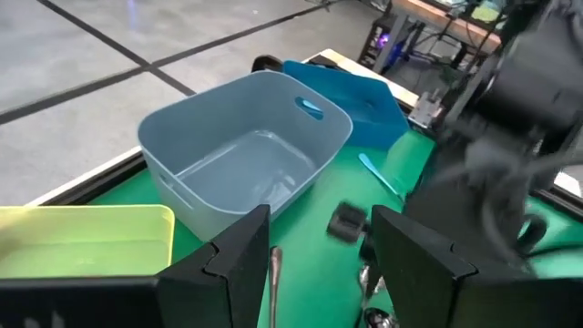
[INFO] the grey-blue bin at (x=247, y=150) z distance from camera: 51.2 centimeters
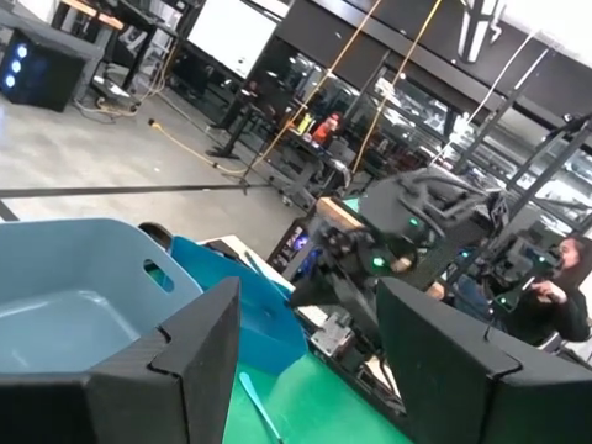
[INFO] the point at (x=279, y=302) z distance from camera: 75.8 centimeters
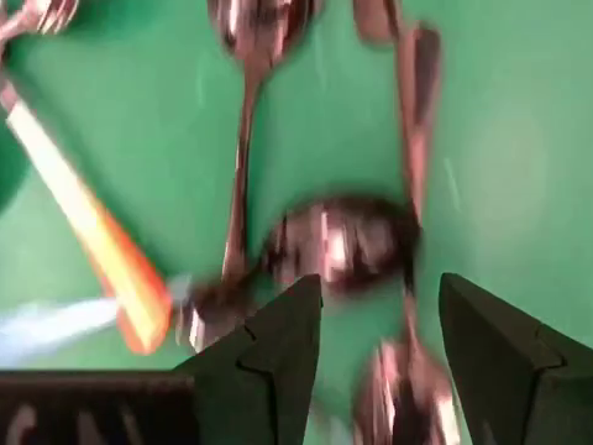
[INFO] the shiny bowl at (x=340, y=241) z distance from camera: 14.4 centimeters
